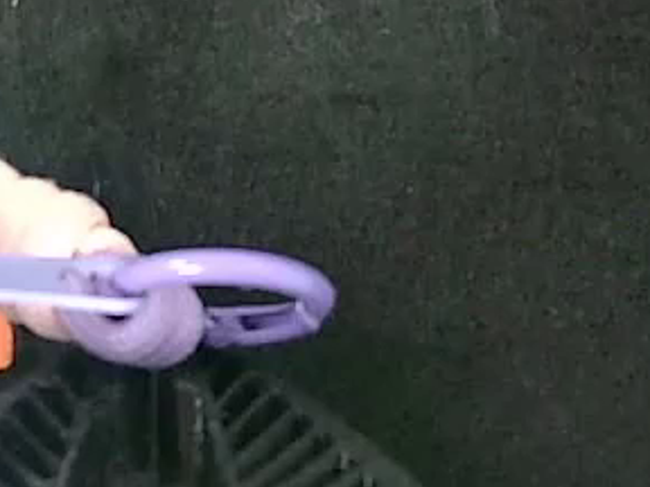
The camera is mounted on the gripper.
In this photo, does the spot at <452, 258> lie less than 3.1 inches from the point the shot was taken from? no
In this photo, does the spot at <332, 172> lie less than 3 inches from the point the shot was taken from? no
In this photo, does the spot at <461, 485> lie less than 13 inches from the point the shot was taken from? yes
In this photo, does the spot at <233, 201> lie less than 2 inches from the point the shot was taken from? no
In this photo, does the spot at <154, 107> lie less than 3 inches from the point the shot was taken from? no
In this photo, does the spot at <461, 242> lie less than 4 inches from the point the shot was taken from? no
